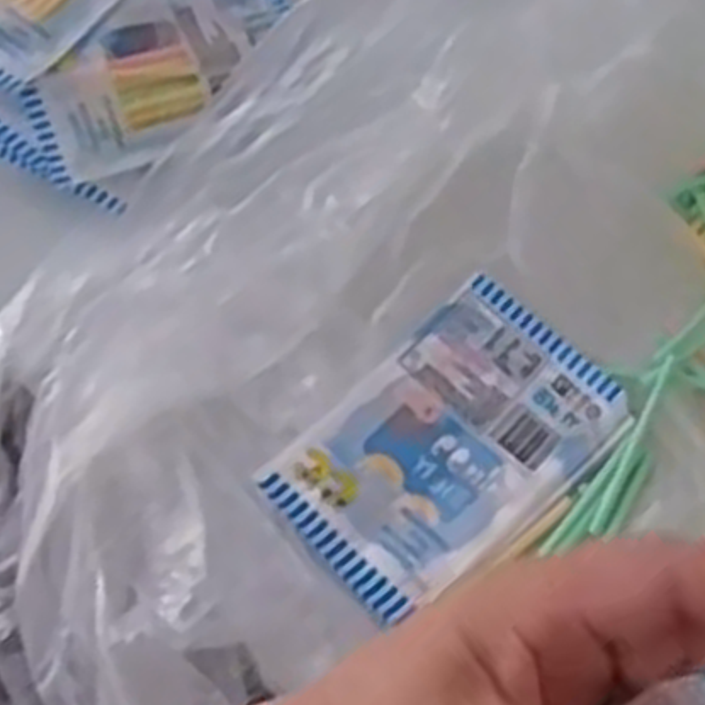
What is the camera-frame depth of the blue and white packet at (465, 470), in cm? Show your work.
Edges: (321, 567), (566, 340)
True size across the line of sight ≈ 10.8 cm
Size in the image = √((566 - 321)² + (567 - 340)²) = 334 px
Focal length ≈ 1350 px
Depth = focal length × true size / size in the image = 1350 × 10.8 / 334 = 43.7 cm
